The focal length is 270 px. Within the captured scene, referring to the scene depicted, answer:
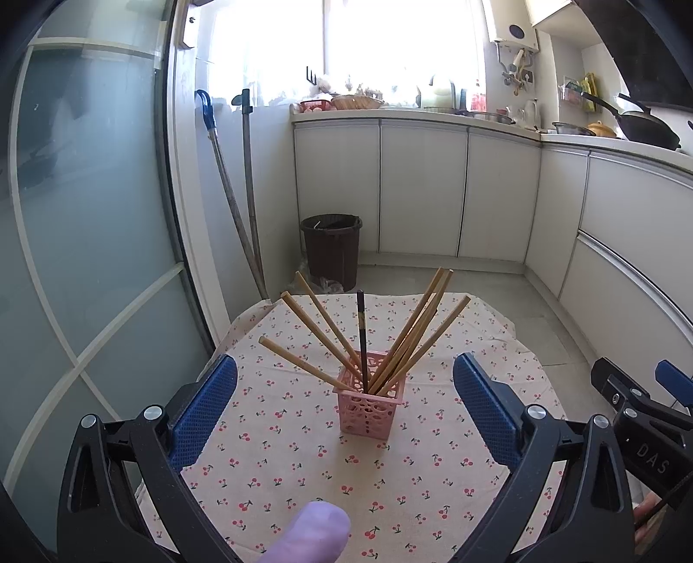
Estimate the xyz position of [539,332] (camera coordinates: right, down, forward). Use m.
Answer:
(0.782, 0.201, 0.862)

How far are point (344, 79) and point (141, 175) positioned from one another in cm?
170.1

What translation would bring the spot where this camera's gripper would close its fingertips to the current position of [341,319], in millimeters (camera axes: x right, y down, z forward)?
(-10, 42, 428)

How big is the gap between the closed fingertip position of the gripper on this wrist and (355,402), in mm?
185

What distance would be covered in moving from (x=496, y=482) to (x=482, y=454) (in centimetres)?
4.9

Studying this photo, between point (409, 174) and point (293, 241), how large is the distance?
0.624 m

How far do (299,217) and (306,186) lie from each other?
0.165 meters

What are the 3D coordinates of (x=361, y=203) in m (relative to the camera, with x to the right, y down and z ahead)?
(0.072, -0.375, 1.231)

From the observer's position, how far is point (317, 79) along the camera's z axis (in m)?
1.327

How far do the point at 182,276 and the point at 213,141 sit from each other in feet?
1.131

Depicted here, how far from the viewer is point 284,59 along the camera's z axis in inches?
33.76

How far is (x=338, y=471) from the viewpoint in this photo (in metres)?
0.275

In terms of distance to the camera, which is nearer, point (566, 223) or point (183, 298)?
point (183, 298)

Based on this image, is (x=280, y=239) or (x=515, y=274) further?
(x=515, y=274)

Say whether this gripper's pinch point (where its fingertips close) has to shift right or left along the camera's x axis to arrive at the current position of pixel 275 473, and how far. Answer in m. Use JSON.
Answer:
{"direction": "left", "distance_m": 0.091}

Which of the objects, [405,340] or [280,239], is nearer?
[405,340]

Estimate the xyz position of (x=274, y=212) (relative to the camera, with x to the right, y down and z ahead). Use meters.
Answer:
(-0.292, -0.282, 1.028)

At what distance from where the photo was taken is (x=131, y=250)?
0.283m

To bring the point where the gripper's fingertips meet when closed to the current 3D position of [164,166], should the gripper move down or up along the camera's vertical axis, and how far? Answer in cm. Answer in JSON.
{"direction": "up", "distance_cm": 21.5}

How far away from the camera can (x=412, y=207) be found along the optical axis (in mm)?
1200

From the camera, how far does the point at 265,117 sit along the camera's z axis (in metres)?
0.828

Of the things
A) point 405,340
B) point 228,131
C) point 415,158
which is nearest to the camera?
point 405,340

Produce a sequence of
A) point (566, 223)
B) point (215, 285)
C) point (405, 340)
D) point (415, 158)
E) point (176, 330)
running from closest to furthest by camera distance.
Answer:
point (405, 340), point (176, 330), point (215, 285), point (566, 223), point (415, 158)

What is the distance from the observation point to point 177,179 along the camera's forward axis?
13.48 inches

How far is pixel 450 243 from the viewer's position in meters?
1.259

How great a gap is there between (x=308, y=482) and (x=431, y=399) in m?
0.222

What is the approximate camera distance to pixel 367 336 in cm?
50.5
